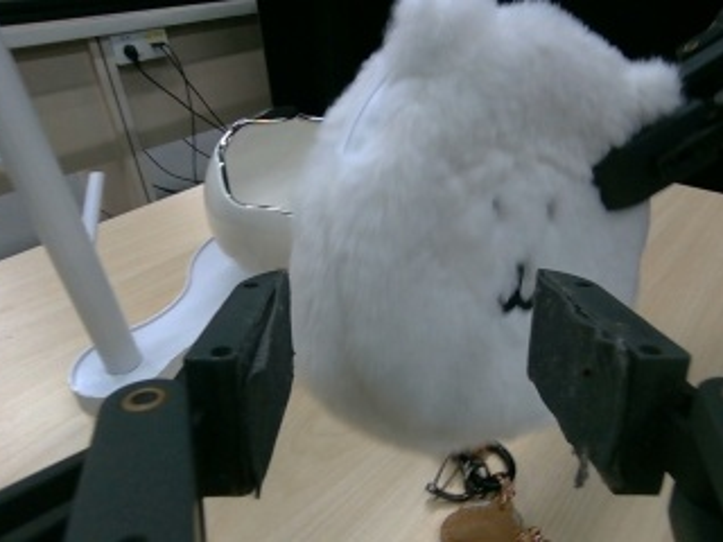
Query: Which of these is closer to the viewer: the point at 532,80 or the point at 204,346?
A. the point at 532,80 B. the point at 204,346
Result: B
Query: Which of these is closer to the viewer: the point at 617,242 or the point at 258,450?
A. the point at 258,450 B. the point at 617,242
Result: A
Query: Which of these is closer to the viewer: the point at 443,513 or the point at 586,389?
A. the point at 443,513 B. the point at 586,389
Result: B
Query: Estimate how far the point at 204,346 lies from the point at 443,513 in the physical scene.
A. 49.3cm B. 17.6cm C. 10.5cm D. 29.5cm
Result: B
Query: what depth is the point at 443,89 at
A. 20.2cm B. 28.7cm C. 10.0cm D. 14.2cm
Result: D
